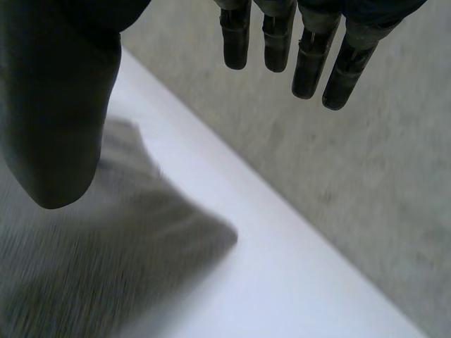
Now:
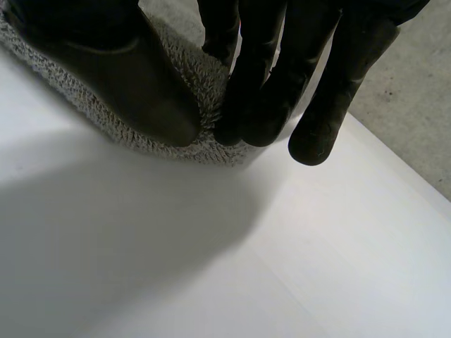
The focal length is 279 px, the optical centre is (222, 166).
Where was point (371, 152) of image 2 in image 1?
[310, 262]
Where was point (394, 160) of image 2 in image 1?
[336, 263]
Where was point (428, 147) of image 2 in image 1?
[366, 248]
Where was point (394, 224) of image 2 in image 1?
out of view
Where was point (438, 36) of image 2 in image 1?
[363, 152]
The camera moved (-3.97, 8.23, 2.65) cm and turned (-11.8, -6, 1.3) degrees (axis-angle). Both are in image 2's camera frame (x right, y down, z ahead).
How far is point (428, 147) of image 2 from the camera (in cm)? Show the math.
Same point in image 1: (366, 248)
Lens distortion: small
Without the rotation = (366, 248) rotated by (11.8, 6, -1.3) degrees = (400, 188)
Shift in y = 188 - 147 = 41 px
Pixels from centre = 188 - 166 = 22 px
Depth = (focal length * move down - pixels from centre * move ahead) / shift = (279 * 8.23 - 22 * 2.65) / 41 = (2296.17 - 58.3) / 41 = 2237.87 / 41 = 54.6 cm
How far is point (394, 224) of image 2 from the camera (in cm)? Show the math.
Same point in image 1: out of view, so can't triangulate
Depth by eye: about 26.2 cm
